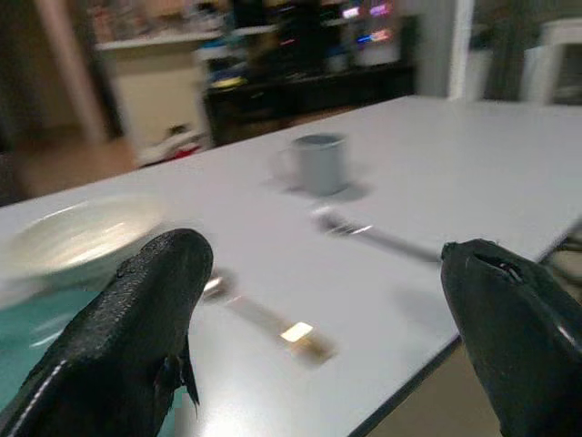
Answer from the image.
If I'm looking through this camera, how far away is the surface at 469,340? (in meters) 0.086m, roughly.
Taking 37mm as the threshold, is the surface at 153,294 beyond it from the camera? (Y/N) Y
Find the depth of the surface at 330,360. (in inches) About 11.1in.
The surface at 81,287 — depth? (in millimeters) About 338mm.
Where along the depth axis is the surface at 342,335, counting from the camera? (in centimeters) About 30.3cm from the camera.
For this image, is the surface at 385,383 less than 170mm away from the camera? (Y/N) N
